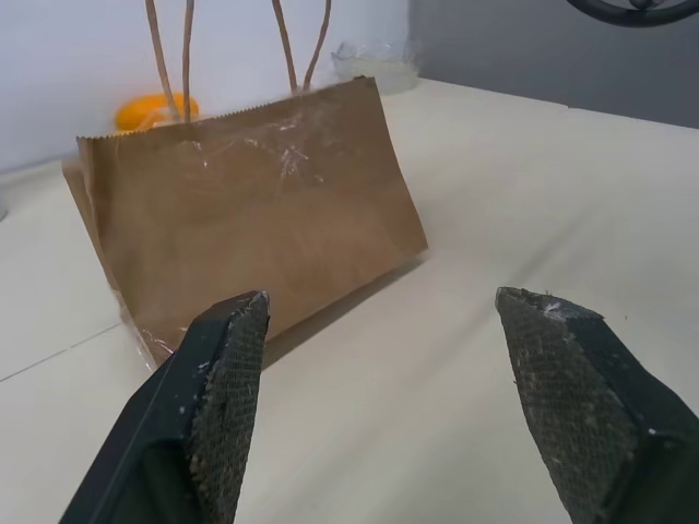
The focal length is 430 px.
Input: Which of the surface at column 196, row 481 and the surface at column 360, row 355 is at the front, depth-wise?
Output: the surface at column 196, row 481
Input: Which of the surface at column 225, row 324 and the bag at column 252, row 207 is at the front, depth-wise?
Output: the surface at column 225, row 324
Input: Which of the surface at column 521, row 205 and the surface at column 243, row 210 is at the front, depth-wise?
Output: the surface at column 243, row 210
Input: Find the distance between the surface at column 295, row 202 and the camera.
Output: 256 millimetres
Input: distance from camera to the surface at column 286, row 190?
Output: 253 millimetres
